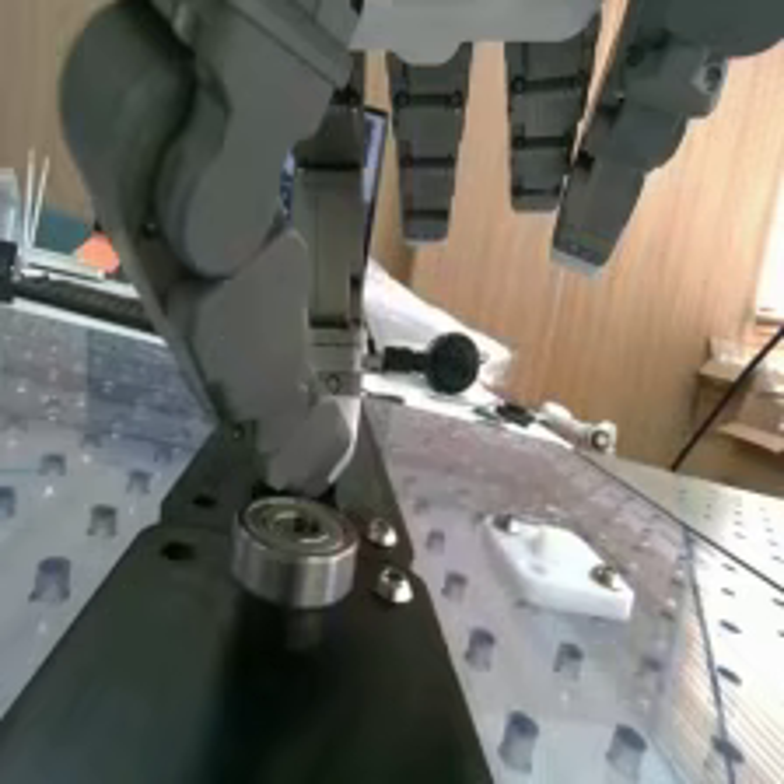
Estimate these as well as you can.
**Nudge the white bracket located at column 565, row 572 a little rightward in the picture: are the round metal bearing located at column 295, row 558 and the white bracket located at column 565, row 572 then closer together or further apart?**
further apart

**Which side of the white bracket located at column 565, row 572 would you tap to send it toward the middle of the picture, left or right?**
right

